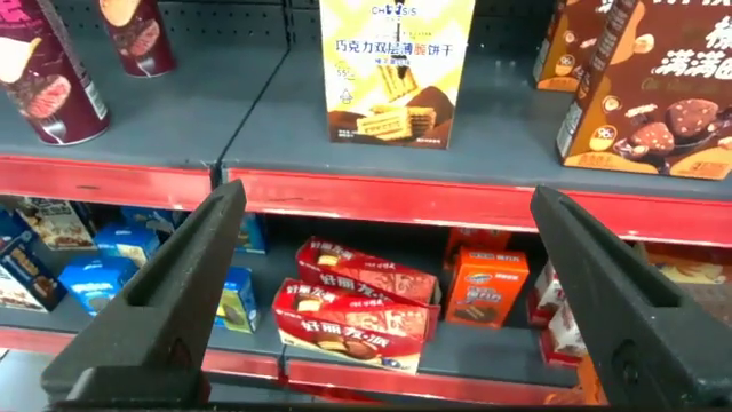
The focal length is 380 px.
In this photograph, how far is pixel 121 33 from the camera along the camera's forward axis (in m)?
0.448

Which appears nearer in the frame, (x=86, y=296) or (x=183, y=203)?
(x=183, y=203)

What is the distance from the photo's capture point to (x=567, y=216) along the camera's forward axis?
107mm

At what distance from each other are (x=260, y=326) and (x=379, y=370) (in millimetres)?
234

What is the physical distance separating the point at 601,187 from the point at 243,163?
328 millimetres

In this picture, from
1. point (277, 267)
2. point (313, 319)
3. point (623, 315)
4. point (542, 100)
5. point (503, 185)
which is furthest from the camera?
point (277, 267)

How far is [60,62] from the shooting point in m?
0.329

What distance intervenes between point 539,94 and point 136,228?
703mm

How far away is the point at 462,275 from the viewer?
23.80 inches

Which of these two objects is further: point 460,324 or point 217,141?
point 460,324

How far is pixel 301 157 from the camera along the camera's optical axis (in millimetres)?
360

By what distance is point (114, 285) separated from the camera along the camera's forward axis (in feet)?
2.055

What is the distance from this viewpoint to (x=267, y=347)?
0.653 m

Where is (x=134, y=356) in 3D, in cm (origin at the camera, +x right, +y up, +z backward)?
(-4.1, -2.7, -6.6)

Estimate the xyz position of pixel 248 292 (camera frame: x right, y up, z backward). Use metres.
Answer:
(-0.205, -0.154, -0.660)

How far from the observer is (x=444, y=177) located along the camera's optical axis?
0.338 metres

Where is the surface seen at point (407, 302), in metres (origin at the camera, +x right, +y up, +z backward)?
(0.069, -0.154, -0.592)

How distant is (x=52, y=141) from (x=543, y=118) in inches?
19.85

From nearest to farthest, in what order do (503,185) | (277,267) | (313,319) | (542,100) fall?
(503,185)
(542,100)
(313,319)
(277,267)

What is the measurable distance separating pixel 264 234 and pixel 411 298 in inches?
13.93

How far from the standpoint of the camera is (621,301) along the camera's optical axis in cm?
8.1

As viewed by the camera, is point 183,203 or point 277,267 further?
point 277,267

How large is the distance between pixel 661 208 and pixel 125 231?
0.792m
